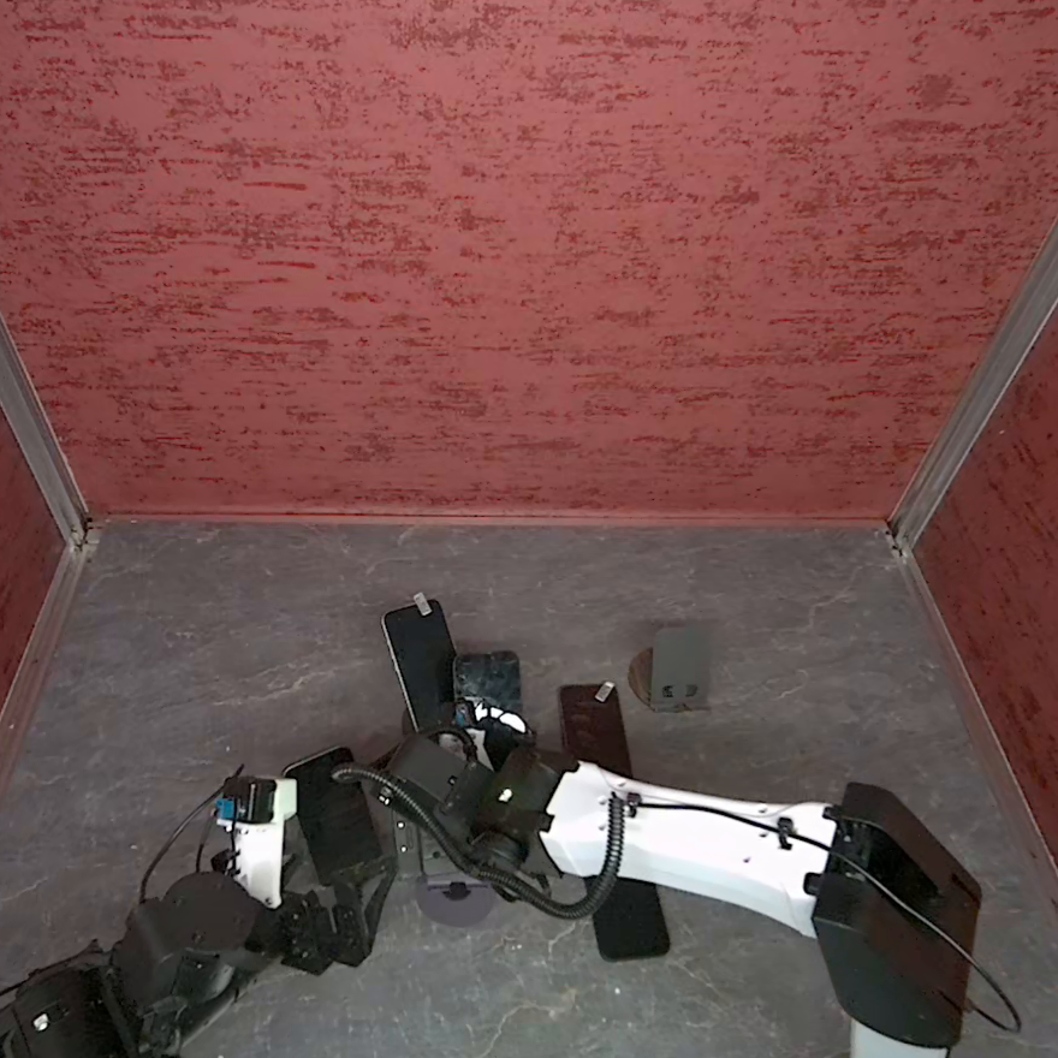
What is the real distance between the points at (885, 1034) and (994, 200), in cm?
84.7
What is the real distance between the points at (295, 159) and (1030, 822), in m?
1.093
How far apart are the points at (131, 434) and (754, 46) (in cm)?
84.1
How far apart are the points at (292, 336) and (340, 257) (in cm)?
12.1
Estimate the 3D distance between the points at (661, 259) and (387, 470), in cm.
44.6
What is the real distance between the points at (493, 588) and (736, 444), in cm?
37.8
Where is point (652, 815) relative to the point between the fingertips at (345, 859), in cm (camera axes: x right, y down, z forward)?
21.6, -8.0, -18.2
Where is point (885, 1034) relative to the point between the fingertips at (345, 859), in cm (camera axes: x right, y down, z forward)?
34.2, 3.6, -22.6
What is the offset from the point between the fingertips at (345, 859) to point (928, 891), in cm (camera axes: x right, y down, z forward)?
36.7, -4.7, -22.5
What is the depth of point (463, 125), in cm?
84.2
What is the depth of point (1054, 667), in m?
0.977
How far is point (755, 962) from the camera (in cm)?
86.3
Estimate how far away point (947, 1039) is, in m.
0.474
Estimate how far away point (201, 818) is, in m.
0.955
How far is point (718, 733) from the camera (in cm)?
102.1
